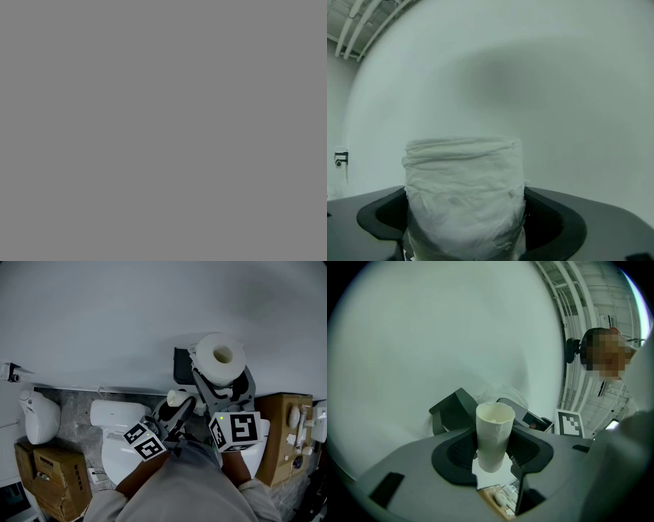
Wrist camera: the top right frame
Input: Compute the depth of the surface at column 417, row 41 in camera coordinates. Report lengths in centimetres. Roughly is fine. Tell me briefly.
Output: 27 centimetres from the camera.
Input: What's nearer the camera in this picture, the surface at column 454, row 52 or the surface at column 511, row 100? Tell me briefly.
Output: The surface at column 511, row 100 is nearer.
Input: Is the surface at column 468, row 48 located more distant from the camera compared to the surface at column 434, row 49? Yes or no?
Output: no
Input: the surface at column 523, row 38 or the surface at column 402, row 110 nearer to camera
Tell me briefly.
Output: The surface at column 523, row 38 sits closer.
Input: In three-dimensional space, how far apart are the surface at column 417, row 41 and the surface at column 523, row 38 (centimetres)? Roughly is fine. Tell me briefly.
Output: About 37 centimetres, straight-line.
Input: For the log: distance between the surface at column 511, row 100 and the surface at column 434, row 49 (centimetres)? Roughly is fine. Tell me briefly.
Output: Around 26 centimetres.
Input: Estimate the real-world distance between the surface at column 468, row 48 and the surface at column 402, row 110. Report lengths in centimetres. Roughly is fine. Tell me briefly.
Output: The distance is about 22 centimetres.
